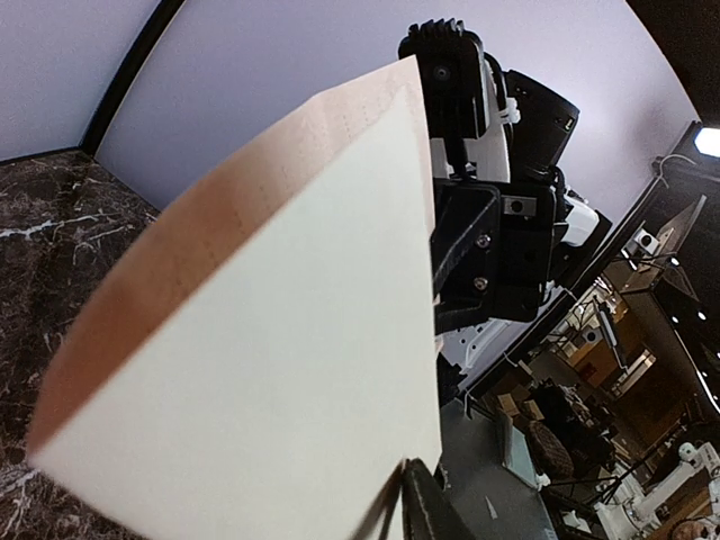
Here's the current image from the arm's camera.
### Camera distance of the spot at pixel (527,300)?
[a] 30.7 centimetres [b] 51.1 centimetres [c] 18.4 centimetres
[c] 18.4 centimetres

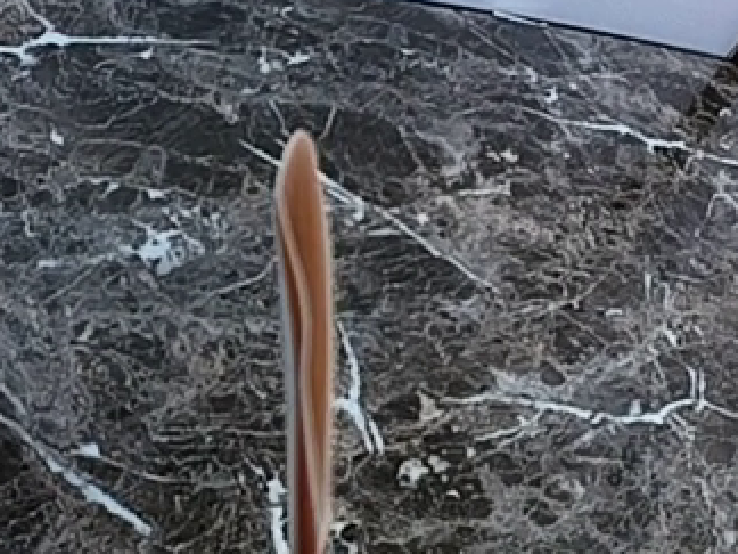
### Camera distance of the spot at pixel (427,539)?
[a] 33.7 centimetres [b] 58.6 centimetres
[a] 33.7 centimetres

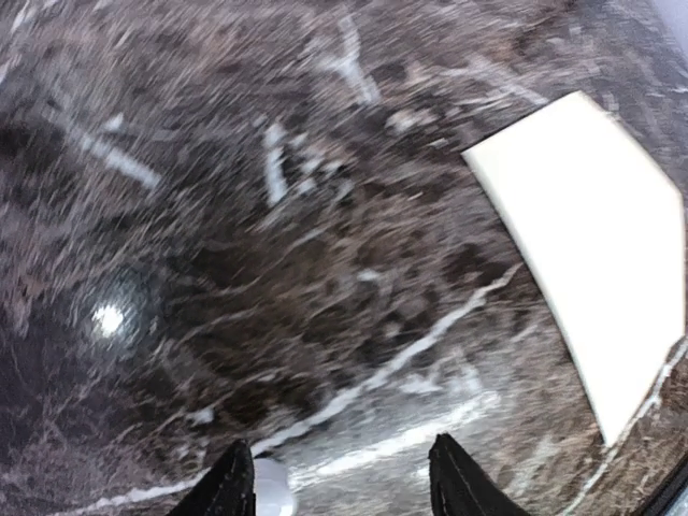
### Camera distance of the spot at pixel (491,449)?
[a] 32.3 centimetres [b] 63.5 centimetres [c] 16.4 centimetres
[c] 16.4 centimetres

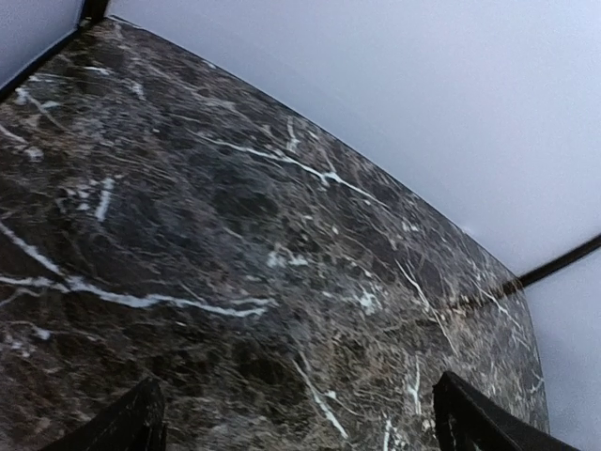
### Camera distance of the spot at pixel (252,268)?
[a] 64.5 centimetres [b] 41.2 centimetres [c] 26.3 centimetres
[c] 26.3 centimetres

